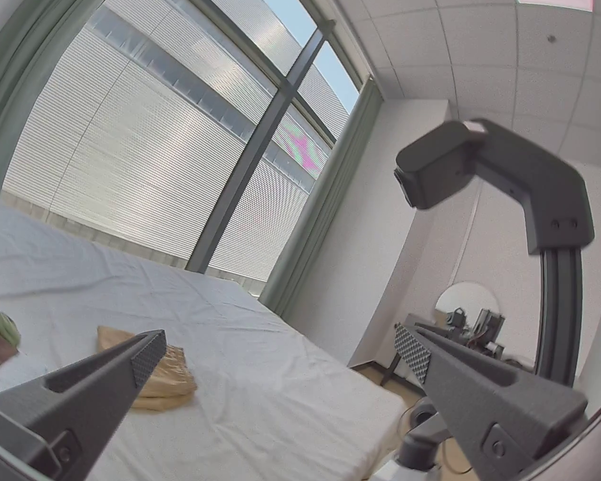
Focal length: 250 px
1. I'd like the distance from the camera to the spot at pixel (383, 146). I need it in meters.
2.546 meters
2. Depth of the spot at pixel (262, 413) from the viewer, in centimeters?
63.9 centimeters
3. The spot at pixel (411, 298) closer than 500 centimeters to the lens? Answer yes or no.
yes
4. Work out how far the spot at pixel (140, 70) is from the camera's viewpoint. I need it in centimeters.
103.9 centimeters
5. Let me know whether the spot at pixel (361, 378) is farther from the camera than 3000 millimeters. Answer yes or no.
no
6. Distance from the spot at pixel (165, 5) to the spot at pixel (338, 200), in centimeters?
224.4 centimeters
